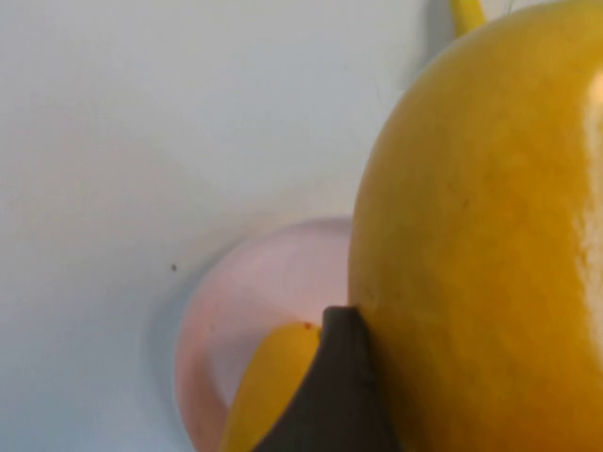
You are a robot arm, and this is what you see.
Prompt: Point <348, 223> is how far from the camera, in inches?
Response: ~11.0 inches.

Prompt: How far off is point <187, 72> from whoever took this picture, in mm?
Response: ~305 millimeters.

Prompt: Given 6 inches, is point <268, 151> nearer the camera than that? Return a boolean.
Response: False

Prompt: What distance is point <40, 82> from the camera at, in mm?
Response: ~322 millimeters.

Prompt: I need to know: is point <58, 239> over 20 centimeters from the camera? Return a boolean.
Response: True

